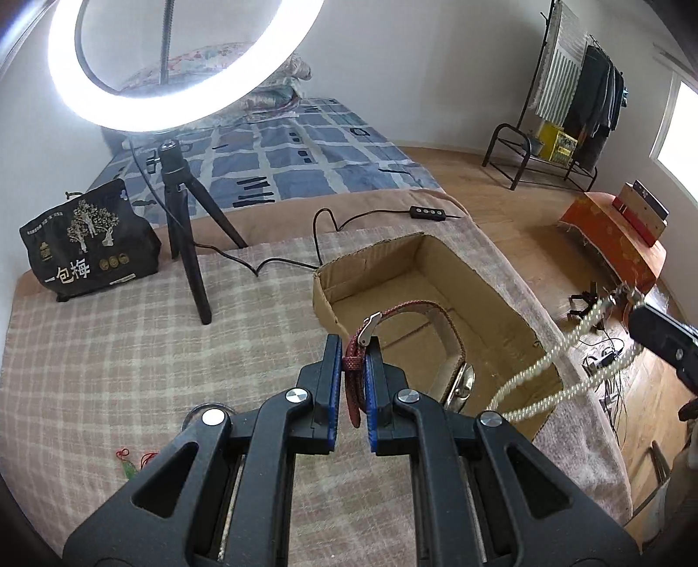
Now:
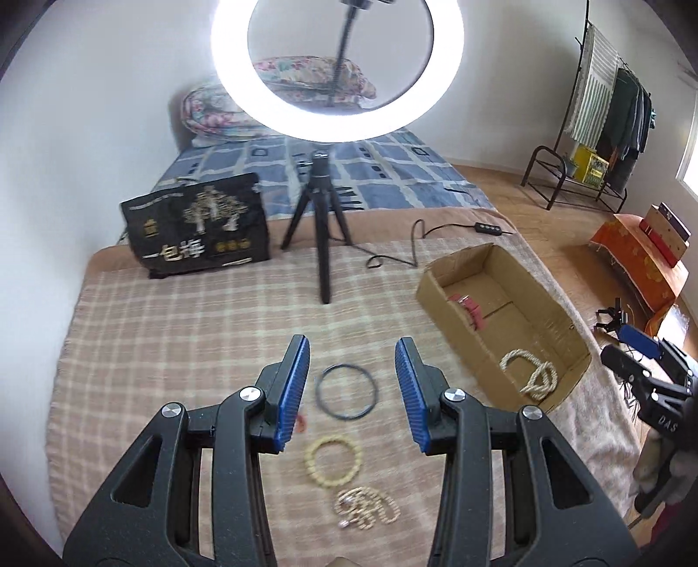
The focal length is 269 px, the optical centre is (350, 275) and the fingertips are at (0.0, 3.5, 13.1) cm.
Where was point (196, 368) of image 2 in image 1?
[83, 400]
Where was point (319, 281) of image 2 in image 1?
[194, 297]
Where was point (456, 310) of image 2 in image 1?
[346, 333]
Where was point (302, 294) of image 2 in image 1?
[179, 313]
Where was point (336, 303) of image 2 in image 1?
[215, 323]
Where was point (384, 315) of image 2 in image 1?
[268, 339]
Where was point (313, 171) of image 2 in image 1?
[163, 167]
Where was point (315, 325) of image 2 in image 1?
[188, 352]
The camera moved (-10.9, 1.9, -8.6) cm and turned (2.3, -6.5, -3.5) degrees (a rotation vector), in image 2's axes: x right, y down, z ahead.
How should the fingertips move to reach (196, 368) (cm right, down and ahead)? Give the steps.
Match in image 1: (83, 400)
Lens distortion: too large to triangulate
Estimated depth ≈ 28.3 cm
Right of the camera ≈ -19.4 cm
Down from the camera ≈ 11.7 cm
From the fingertips = (right, down, depth) − fingertips = (-19.4, 11.7, 28.3) − (0.0, 3.5, 13.1) = (-19.4, 8.2, 15.2) cm
Would closing now pinch that exact spot? no
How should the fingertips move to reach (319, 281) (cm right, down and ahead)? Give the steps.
Match in image 1: (194, 297)
Lens distortion: too large to triangulate
Estimated depth ≈ 38.3 cm
Right of the camera = (x − centre x) × depth / focal length = (319 − 350) × 38.3 / 269 = -4.4 cm
Down from the camera = (y − centre y) × depth / focal length = (281 − 275) × 38.3 / 269 = 0.9 cm
From the fingertips = (right, down, depth) − fingertips = (-4.4, 0.9, 38.3) − (0.0, 3.5, 13.1) = (-4.4, -2.6, 25.2) cm
Would closing now pinch that exact spot? no
